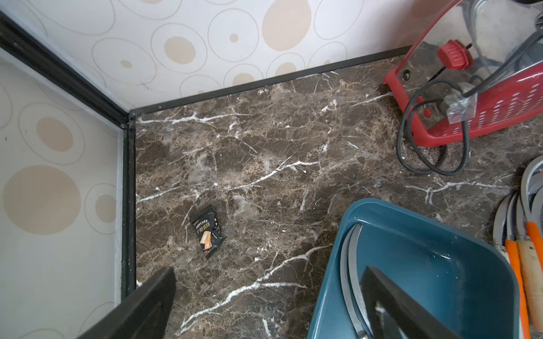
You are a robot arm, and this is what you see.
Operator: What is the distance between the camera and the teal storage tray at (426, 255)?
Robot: About 337 mm.
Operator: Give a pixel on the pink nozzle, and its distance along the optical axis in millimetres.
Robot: I can't answer that: there isn't a pink nozzle in the photo.
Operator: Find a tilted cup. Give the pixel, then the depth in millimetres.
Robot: No tilted cup in view, so I can't say.
